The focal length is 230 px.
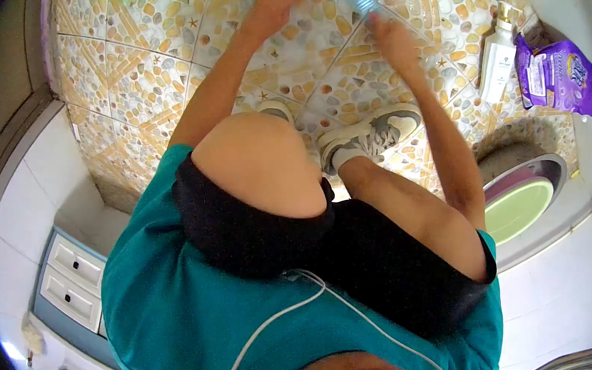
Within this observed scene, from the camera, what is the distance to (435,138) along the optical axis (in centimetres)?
30.9

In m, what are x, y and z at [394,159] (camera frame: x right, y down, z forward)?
(0.289, -0.073, 0.624)

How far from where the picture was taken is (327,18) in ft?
1.125

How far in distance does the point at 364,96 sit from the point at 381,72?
7.7 cm

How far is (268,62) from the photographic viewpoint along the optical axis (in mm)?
435

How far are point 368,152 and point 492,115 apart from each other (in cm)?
39.8

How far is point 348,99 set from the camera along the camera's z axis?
1.624ft

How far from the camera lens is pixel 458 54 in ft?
1.111

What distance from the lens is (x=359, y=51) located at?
391mm

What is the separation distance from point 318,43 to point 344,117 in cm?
20.5

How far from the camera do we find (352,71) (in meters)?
0.436

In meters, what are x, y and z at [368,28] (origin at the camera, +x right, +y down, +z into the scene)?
(0.136, -0.300, 0.346)

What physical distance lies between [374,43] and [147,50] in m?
0.520

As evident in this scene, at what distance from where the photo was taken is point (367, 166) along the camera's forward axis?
38.8cm

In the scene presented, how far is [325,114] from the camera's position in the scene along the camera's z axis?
1.778 feet

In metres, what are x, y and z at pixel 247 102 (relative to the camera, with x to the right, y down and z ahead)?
(-0.120, -0.198, 0.520)
